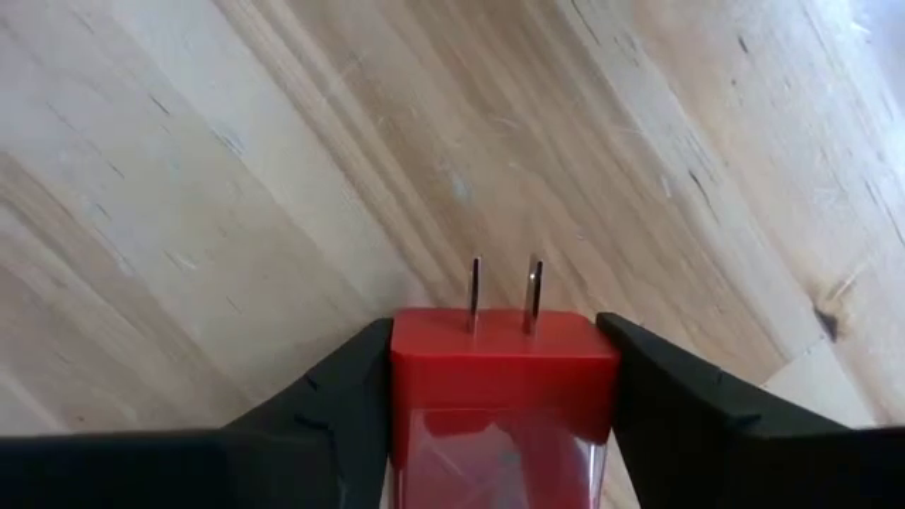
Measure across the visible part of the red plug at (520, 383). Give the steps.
Physical span: about 4.0 cm
Edges: (392, 383), (615, 383)
Span in the image = 615 - 392 = 223 px
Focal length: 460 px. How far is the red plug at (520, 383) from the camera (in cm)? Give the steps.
Depth = focal length * physical span / span in the image = 460 * 4.0 / 223 = 8.3 cm
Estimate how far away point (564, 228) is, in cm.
10.7
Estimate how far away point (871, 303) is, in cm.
12.1
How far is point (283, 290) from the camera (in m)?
0.102
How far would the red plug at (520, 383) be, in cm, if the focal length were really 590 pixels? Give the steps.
Depth = focal length * physical span / span in the image = 590 * 4.0 / 223 = 10.6 cm
